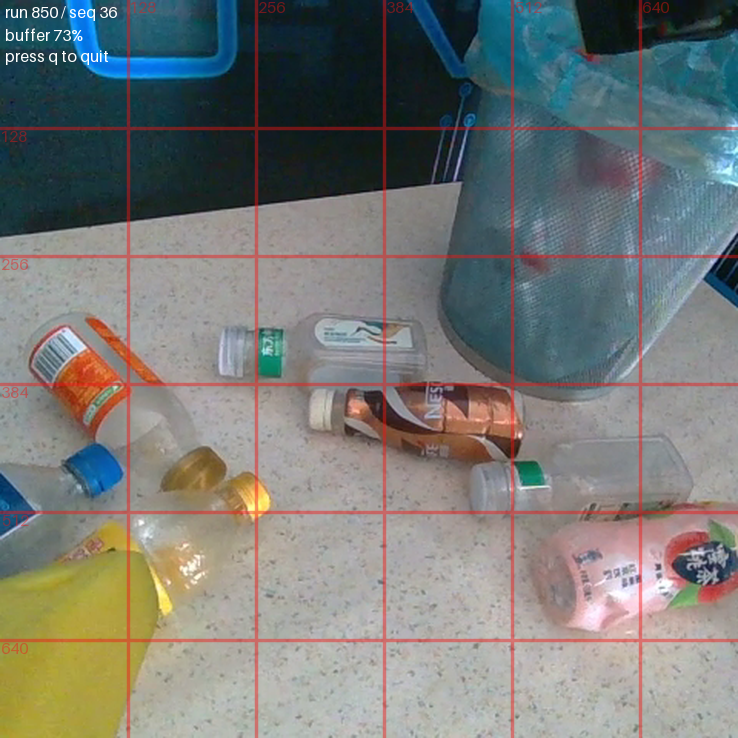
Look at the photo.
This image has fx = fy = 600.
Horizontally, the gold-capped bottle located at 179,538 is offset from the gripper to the left.
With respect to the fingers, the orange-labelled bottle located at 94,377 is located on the left.
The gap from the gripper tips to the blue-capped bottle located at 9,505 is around 33.6 cm.
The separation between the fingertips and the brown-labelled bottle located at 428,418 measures 35.3 cm.
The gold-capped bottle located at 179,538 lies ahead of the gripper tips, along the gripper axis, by 18.7 cm.
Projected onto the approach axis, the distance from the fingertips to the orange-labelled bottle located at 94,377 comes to 27.5 cm.
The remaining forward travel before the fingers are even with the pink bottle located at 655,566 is 22.8 cm.
